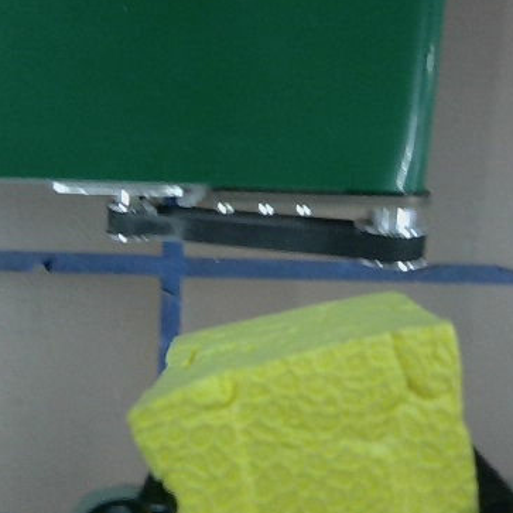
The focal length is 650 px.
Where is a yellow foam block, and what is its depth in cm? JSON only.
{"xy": [304, 426], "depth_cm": 12.3}
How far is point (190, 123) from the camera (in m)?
0.22
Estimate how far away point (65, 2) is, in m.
0.21
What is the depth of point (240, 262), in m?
0.31
